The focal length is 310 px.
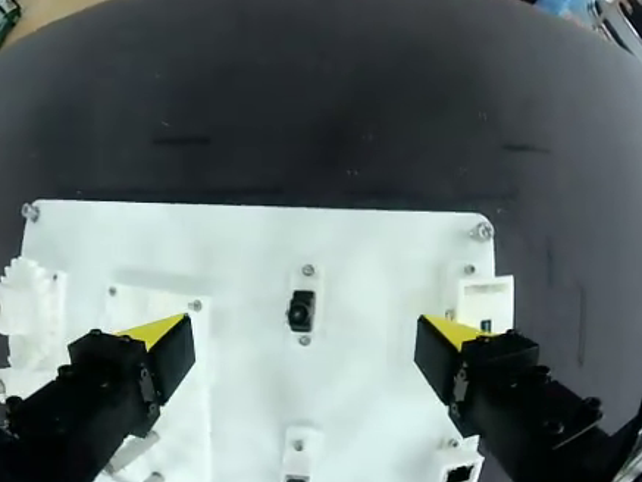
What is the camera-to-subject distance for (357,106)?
16.5 cm

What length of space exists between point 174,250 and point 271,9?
7.15 inches

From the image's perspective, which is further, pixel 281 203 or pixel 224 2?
pixel 224 2

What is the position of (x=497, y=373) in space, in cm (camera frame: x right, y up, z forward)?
(4.4, -3.5, 6.5)

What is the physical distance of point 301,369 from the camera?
0.441 feet

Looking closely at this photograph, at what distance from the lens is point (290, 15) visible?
178 millimetres

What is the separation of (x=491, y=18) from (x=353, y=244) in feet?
0.753

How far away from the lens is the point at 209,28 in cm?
17.7

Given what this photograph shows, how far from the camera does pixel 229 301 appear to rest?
0.139 metres

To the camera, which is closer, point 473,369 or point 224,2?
point 473,369

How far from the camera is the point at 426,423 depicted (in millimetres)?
129

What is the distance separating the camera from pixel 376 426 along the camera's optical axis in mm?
129

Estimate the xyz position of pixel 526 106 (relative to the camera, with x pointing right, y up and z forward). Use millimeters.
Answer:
(144, 90, 167)

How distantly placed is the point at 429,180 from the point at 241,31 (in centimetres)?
16.1

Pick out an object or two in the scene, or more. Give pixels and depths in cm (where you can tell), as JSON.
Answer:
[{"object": "small black socket", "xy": [300, 309]}, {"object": "Ethernet socket", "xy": [459, 473]}, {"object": "board", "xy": [232, 250], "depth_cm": 14.3}]

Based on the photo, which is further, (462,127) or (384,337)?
(462,127)

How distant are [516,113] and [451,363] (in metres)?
0.174

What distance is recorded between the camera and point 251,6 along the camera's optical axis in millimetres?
180
